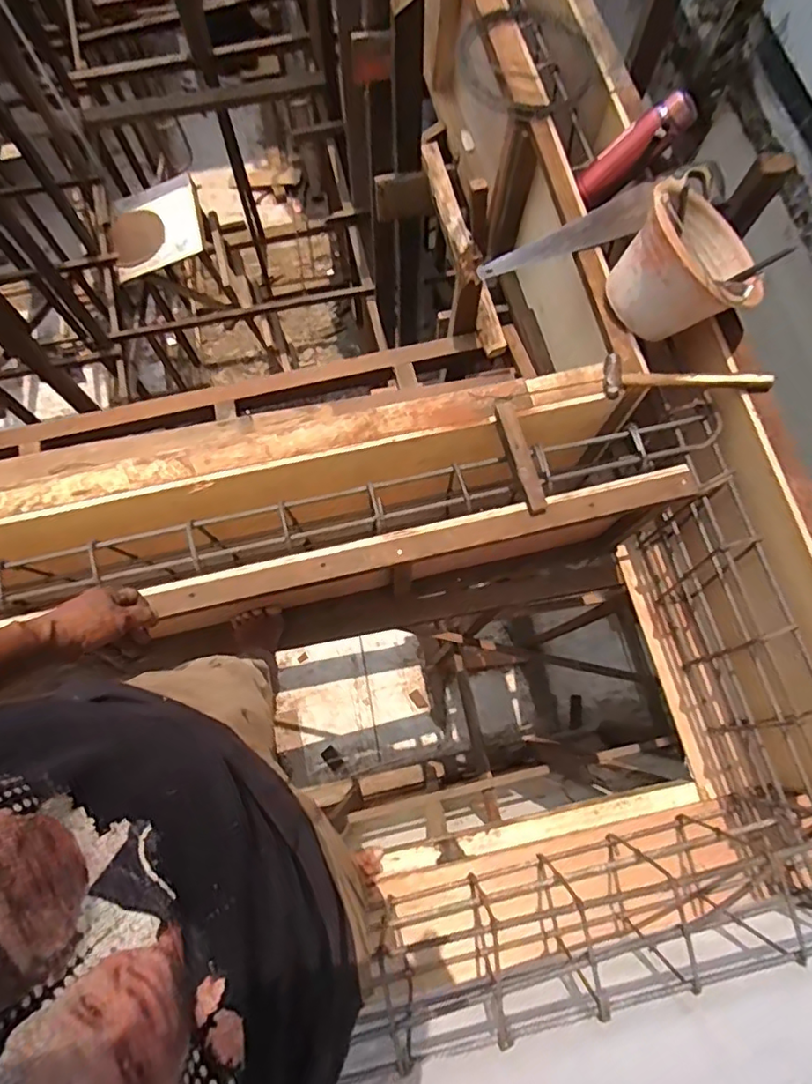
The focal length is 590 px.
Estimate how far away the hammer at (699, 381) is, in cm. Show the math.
Edges: (602, 375), (774, 377)
True span across the view ~ 30.5 cm
Span in pixels = sqrt((774 - 602)**2 + (377 - 375)**2) = 172 px
Distance from the camera = focal length * true span / span in pixels = 590 * 30.5 / 172 = 104.6 cm
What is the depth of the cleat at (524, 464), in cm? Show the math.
Edges: (498, 399), (540, 515)
True span across the view ~ 20.8 cm
Span in pixels = sqrt((540 - 498)**2 + (515 - 399)**2) = 123 px
Distance from the camera = focal length * true span / span in pixels = 590 * 20.8 / 123 = 99.8 cm
